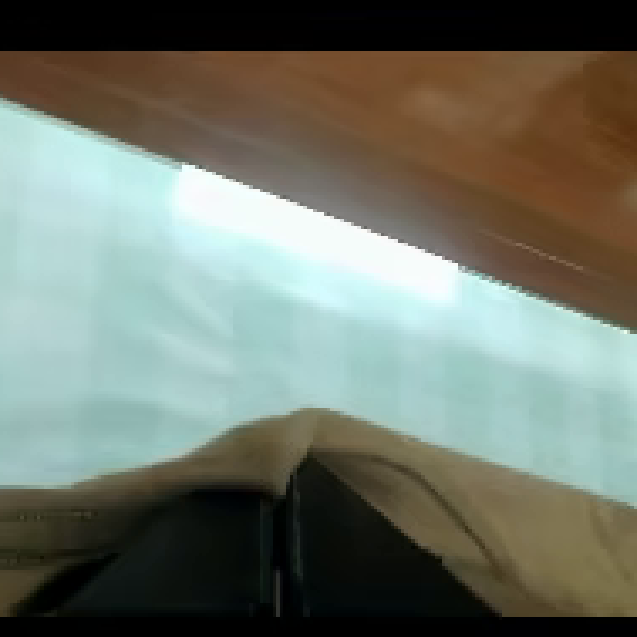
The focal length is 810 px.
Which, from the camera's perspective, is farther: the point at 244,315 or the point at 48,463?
the point at 244,315

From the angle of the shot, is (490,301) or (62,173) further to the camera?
(490,301)

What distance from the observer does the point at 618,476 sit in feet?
1.898

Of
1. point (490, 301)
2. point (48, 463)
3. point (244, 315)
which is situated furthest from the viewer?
point (490, 301)

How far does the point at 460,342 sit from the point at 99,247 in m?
0.242

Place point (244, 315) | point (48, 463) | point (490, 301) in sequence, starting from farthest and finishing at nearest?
point (490, 301) → point (244, 315) → point (48, 463)

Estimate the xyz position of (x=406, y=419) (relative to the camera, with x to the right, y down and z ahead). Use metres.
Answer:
(0.051, 0.059, 0.476)

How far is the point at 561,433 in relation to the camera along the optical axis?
0.556m

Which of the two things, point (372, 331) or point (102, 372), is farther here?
point (372, 331)

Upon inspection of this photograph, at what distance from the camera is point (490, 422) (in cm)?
51.8

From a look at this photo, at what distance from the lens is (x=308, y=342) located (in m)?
0.451

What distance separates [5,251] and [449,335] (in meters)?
0.278

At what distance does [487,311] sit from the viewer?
0.549 meters

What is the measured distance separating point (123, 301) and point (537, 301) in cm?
32.0

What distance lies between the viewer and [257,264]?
0.447 meters

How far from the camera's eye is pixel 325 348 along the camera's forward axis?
1.496 feet

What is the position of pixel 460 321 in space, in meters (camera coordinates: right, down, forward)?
(0.092, 0.002, 0.530)

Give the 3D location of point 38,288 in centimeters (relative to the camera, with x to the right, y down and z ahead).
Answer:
(-12.8, -1.4, 36.8)

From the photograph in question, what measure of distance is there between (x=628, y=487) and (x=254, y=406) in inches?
12.27

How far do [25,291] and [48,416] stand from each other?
0.058 m

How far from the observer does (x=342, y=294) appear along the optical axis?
477 millimetres

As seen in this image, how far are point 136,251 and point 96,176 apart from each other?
0.139 feet

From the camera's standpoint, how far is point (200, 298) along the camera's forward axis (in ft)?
1.372
